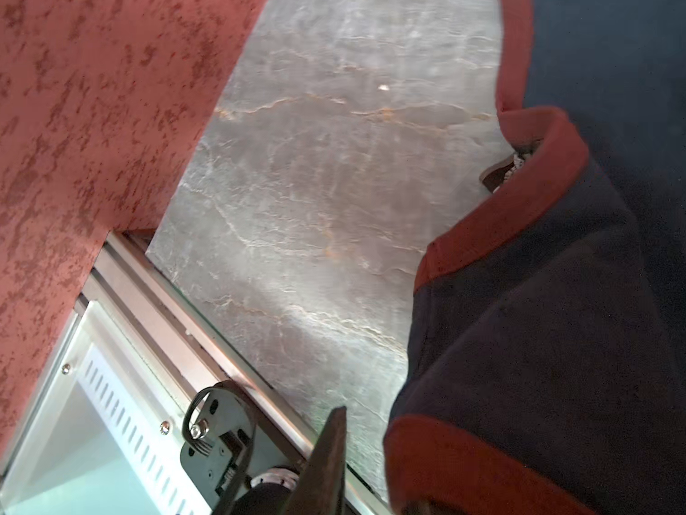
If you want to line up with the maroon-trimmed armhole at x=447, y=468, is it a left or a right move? Right for the maroon-trimmed armhole at x=447, y=468.
